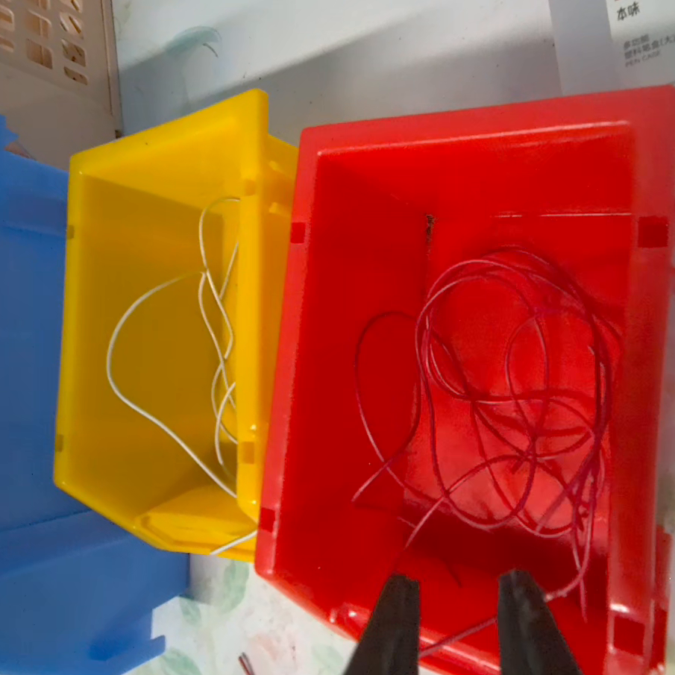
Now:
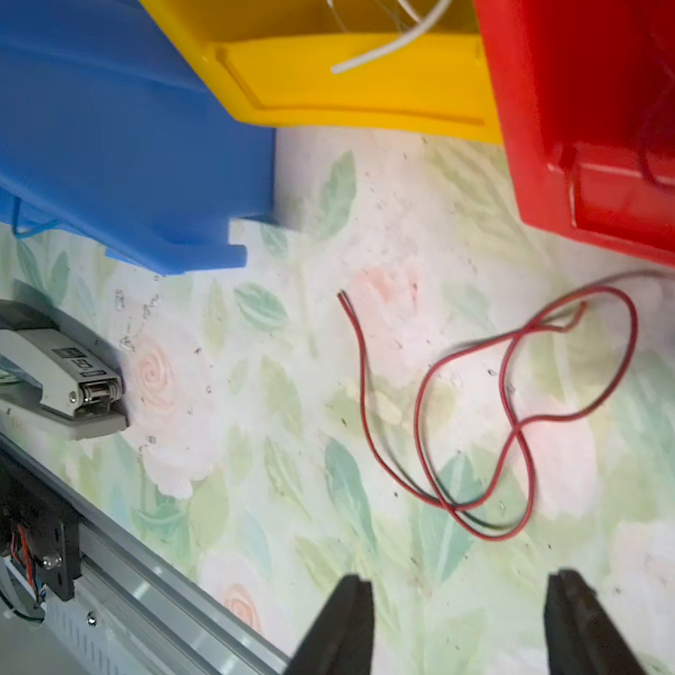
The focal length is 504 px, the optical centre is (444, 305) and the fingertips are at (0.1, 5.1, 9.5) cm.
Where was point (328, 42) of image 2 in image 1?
[211, 519]
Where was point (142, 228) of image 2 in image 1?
[80, 657]
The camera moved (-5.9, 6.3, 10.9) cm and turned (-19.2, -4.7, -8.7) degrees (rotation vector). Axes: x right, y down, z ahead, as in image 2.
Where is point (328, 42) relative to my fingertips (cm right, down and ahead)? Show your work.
In image 1: (211, 519)
Lens distortion: small, but non-square pixels can throw off triangulation
Depth by eye ~ 13.7 cm
Right of the camera ~ -3.2 cm
Down from the camera ~ -6.7 cm
Offset = (right, down, depth) - fingertips = (-3.2, -6.7, 13.7) - (0.1, 5.1, 9.5) = (-3.3, -11.8, 4.2) cm
Between the fingers? no
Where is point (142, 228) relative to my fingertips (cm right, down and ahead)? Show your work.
In image 1: (80, 657)
Lens distortion: small, but non-square pixels can throw off triangulation
Depth by eye ~ 16.3 cm
Right of the camera ~ -9.8 cm
Down from the camera ~ -2.3 cm
Offset = (right, down, depth) - fingertips = (-9.8, -2.3, 16.3) - (0.1, 5.1, 9.5) = (-9.9, -7.4, 6.8) cm
Between the fingers? no
